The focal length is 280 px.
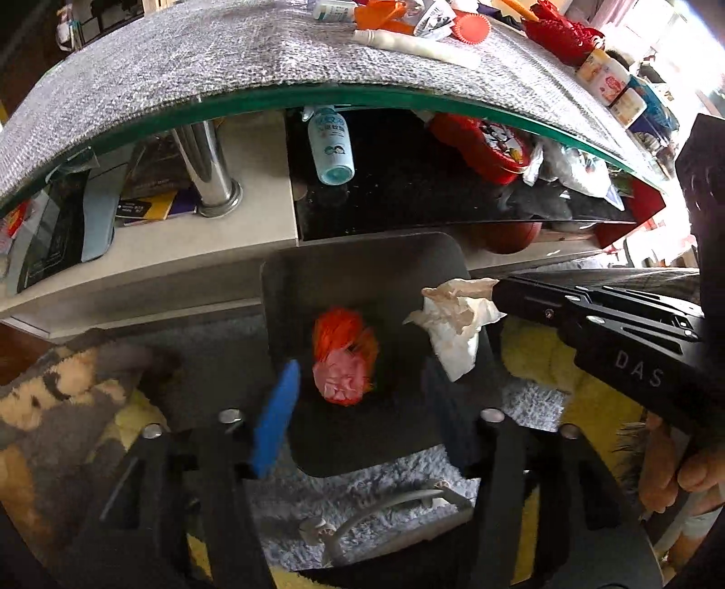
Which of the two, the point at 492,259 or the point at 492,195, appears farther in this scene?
the point at 492,259

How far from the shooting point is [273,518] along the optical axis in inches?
12.76

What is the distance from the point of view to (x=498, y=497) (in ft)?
0.154

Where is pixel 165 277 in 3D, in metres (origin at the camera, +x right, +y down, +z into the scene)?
(-0.209, -0.015, 0.240)

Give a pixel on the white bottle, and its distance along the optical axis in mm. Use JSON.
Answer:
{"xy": [330, 145], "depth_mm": 257}

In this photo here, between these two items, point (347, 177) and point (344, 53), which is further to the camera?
point (347, 177)

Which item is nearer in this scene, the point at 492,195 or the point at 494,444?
the point at 494,444

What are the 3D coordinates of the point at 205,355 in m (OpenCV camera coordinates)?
(-0.252, 0.103, 0.386)

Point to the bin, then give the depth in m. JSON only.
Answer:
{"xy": [290, 290], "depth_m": 0.224}

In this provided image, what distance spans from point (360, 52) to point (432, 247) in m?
0.189

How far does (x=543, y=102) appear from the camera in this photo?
5.69 inches

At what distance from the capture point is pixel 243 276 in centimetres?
29.3

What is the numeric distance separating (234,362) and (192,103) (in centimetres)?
39.0

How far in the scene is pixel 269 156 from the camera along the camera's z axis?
27.4cm

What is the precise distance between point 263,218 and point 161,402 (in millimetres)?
349

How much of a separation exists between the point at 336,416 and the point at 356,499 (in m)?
0.290

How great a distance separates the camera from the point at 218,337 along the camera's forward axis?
401mm

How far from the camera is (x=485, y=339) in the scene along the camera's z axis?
0.241m

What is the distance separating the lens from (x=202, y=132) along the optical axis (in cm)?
15.9
